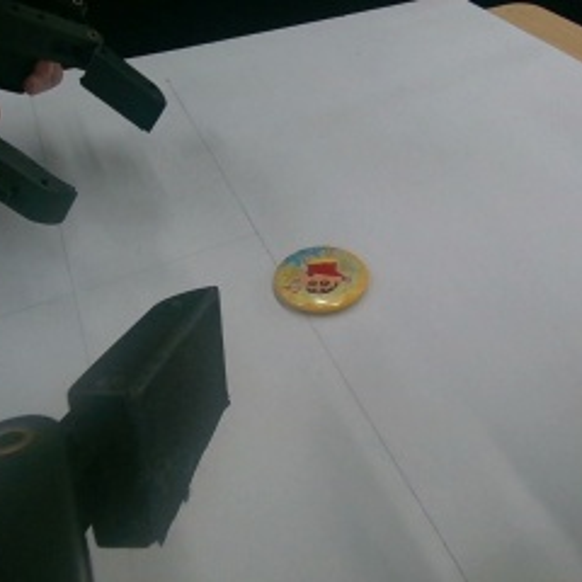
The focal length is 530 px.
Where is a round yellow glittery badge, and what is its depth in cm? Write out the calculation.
Position in the image: (321, 282)
Edge pixels: (275, 280), (367, 280)
Apparent size = 367 − 275 = 92 px
Actual size ≈ 4.3 cm
Distance from the camera = focal length × actual size / apparent size = 530 × 4.3 / 92 = 24.8 cm
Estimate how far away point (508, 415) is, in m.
0.20
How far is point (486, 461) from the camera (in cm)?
19.1
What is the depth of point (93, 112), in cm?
35.3
